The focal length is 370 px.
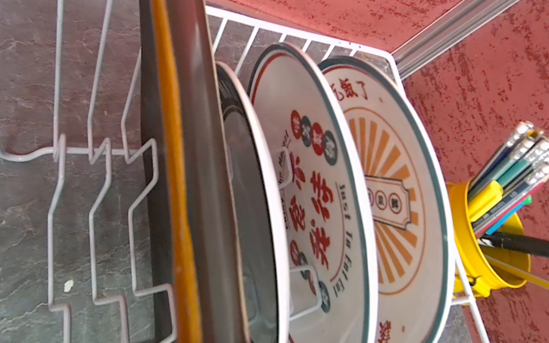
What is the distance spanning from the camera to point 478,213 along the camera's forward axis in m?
0.343

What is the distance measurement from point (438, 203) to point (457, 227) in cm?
17.4

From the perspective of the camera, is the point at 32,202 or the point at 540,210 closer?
the point at 32,202

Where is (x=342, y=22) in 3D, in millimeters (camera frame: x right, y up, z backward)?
(94, 198, -543)

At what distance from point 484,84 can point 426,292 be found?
1.457 feet

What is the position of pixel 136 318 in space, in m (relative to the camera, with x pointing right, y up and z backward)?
(-0.098, -0.097, -0.252)

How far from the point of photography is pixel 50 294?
22.1 centimetres

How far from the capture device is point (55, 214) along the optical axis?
0.794ft

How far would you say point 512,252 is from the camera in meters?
0.381

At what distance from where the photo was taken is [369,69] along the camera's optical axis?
22.6 centimetres

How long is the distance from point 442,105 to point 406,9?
15.1 cm

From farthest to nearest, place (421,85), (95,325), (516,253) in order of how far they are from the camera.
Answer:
1. (421,85)
2. (516,253)
3. (95,325)

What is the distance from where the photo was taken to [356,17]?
0.539 metres

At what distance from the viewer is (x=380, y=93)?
0.225 meters

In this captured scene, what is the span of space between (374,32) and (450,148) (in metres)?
0.198

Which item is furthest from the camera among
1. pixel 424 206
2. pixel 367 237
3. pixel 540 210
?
pixel 540 210

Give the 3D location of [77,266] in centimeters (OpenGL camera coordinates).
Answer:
(-13.5, -6.1, -24.0)

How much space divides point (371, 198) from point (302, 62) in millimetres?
115

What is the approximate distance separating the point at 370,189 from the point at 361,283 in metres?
0.118

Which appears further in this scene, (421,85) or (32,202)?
(421,85)

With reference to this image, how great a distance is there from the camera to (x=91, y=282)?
0.794 feet

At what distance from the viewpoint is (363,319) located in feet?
0.519

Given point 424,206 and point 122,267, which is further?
point 122,267
